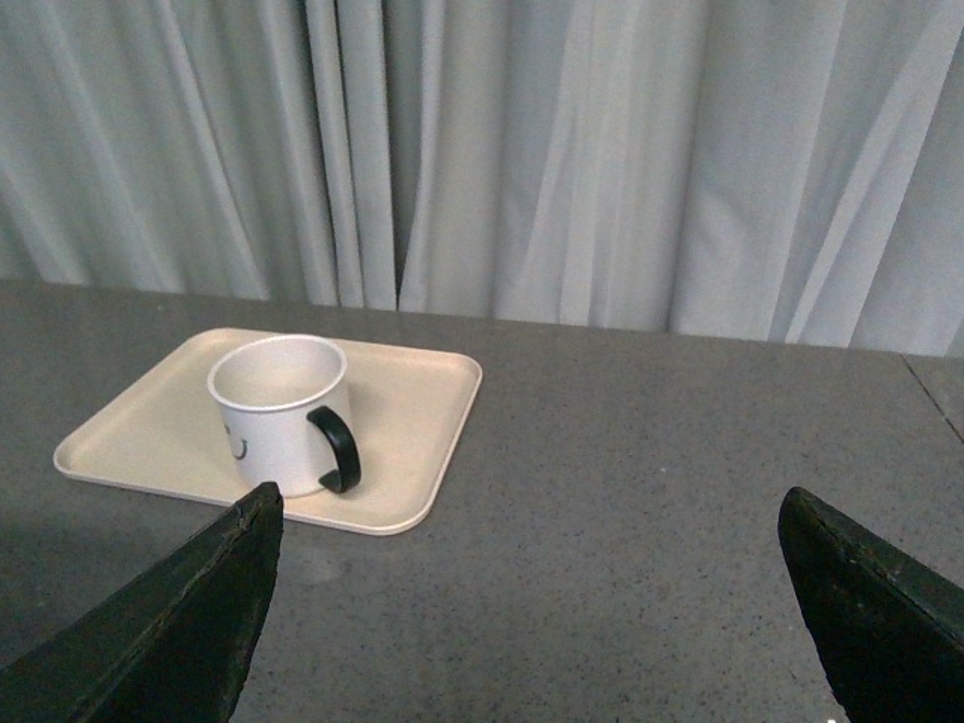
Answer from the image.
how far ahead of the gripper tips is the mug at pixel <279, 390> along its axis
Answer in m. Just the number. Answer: 0.314
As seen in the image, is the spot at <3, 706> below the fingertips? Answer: Yes.
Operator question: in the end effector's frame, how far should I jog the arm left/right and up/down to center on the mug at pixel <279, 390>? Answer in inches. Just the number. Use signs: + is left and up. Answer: (6.5, -6.9)
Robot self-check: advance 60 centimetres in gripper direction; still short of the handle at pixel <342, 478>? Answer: No.
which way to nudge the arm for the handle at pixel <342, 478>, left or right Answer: left
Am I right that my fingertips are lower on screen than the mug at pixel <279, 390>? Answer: Yes.
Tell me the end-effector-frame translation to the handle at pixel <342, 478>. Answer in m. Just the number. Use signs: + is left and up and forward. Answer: (0.102, -0.193, 0.232)
